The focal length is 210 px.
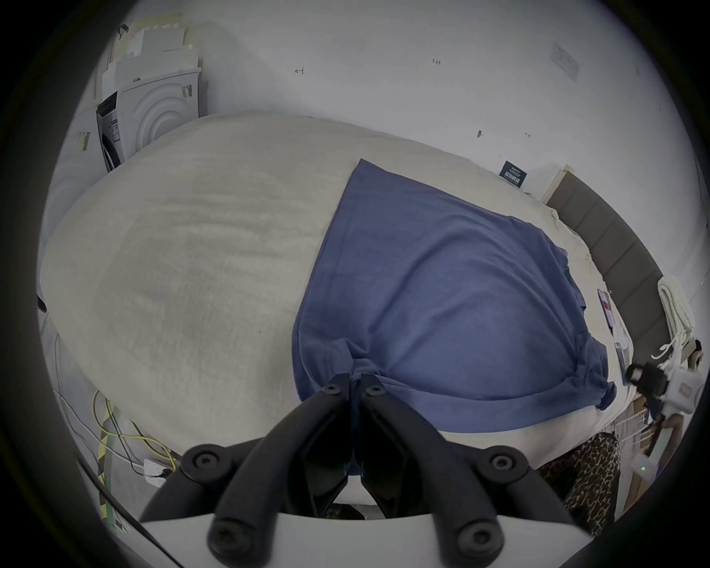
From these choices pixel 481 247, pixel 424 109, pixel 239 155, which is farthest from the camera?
pixel 424 109

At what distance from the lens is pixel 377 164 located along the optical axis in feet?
1.473

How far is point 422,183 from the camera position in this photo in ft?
1.410

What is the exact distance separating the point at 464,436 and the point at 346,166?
0.489m

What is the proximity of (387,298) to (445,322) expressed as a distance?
0.071 metres

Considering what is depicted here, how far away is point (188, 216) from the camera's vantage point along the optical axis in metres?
0.233

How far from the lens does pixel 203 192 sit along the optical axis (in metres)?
0.272

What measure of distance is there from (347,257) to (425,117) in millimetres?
1044

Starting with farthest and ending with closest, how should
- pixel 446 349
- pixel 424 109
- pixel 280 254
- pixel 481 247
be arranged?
pixel 424 109, pixel 481 247, pixel 280 254, pixel 446 349

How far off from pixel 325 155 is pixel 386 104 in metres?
0.719

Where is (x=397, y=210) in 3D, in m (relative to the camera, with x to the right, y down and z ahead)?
(0.070, -0.125, 0.332)

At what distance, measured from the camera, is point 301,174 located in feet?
1.145

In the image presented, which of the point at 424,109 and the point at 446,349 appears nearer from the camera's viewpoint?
the point at 446,349

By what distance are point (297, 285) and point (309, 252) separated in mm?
50

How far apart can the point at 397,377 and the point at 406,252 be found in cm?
15.9

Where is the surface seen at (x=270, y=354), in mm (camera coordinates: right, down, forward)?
(-71, 59, 161)

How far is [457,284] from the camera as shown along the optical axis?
25.2cm

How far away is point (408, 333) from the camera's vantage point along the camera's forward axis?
0.651 feet

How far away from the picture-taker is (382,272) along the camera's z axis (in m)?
0.238

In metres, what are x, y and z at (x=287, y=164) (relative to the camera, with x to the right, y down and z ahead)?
(-0.138, -0.245, 0.368)

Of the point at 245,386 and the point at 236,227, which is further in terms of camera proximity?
the point at 236,227

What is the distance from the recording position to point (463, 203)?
41.7cm

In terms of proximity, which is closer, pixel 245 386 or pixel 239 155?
pixel 245 386
